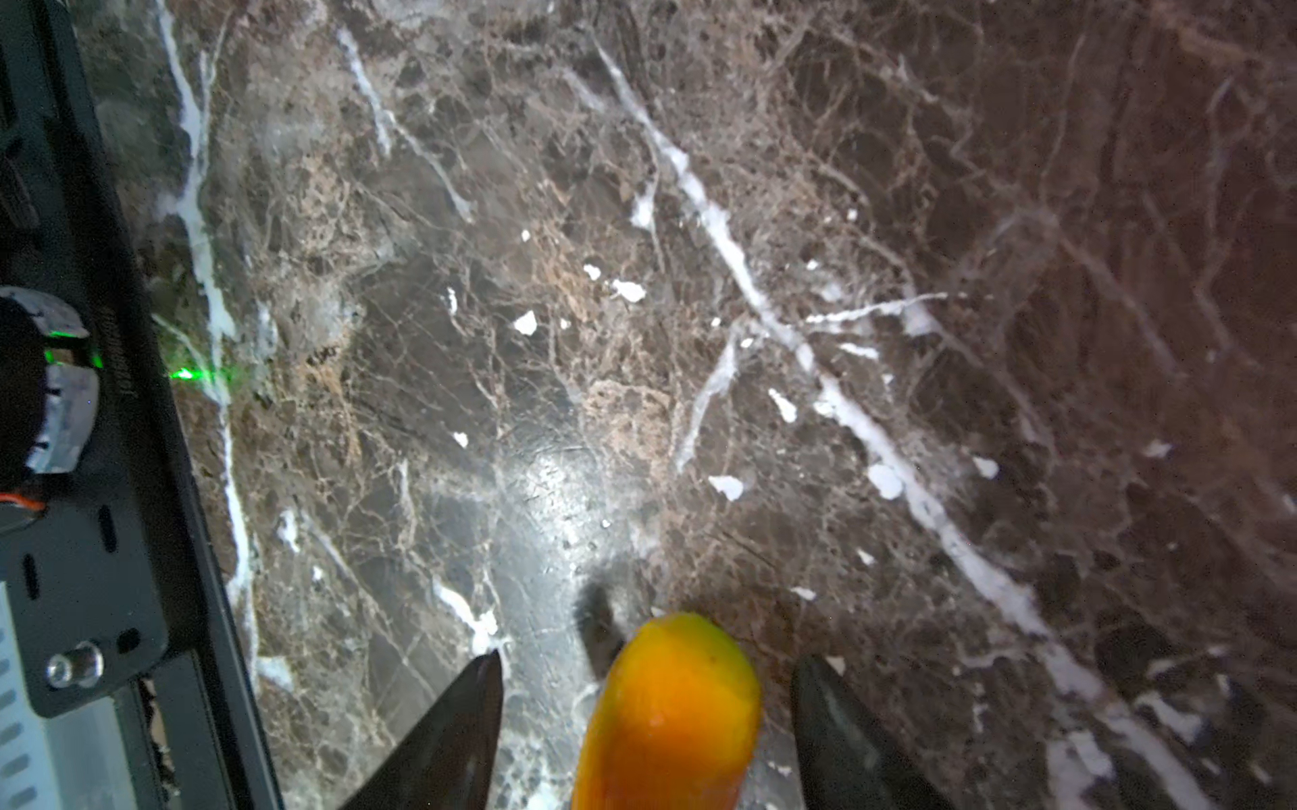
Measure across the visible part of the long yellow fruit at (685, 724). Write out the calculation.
True size ≈ 3.0 cm
Opposite edges: (598, 703), (754, 742)
Size in the image = √((754 - 598)² + (742 - 703)²) = 161 px
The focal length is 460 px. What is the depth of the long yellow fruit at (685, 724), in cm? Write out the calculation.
Distance from the camera = focal length × true size / size in the image = 460 × 3.0 / 161 = 8.6 cm
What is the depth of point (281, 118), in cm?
15.1
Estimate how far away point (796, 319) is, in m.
0.108
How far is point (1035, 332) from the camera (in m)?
0.097
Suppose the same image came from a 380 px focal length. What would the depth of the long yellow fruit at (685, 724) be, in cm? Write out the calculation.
Distance from the camera = focal length × true size / size in the image = 380 × 3.0 / 161 = 7.1 cm
